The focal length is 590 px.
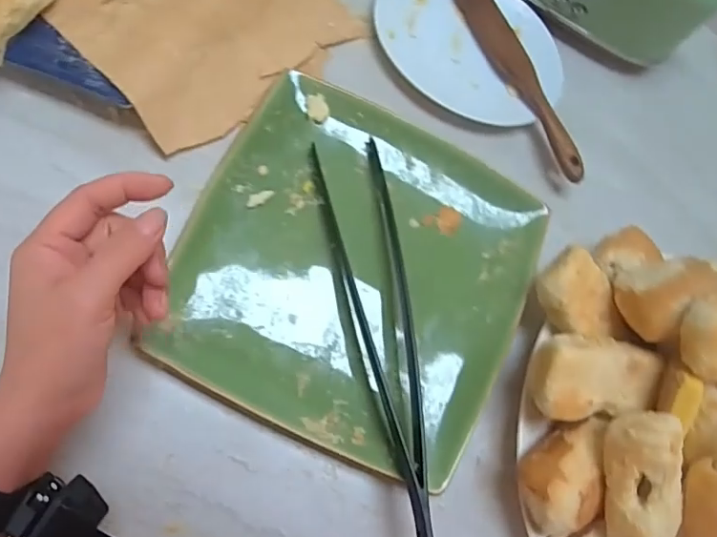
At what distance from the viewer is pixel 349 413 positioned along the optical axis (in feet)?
1.223

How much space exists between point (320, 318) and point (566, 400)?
17.2 cm

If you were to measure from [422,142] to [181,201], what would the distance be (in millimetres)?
183

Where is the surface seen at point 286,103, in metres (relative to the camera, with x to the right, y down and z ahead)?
(-0.048, -0.122, 0.417)

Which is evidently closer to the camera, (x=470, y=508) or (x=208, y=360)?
(x=208, y=360)

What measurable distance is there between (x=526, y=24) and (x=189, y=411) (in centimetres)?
45.5

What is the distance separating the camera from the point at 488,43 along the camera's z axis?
1.617 feet

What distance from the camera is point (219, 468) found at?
0.353m

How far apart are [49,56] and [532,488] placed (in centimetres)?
46.1

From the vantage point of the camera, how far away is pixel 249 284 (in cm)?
38.2

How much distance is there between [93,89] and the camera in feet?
1.251

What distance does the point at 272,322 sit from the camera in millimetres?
381

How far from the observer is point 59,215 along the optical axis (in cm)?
26.0

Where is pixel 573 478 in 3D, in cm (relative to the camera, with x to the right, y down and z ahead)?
(14.4, 12.7, 34.3)

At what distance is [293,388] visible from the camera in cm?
36.8

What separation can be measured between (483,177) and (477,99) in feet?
0.283

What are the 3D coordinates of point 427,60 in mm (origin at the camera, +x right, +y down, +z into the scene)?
(64, -178, 478)

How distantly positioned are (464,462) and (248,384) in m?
0.165

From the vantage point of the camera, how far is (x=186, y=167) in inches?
16.00
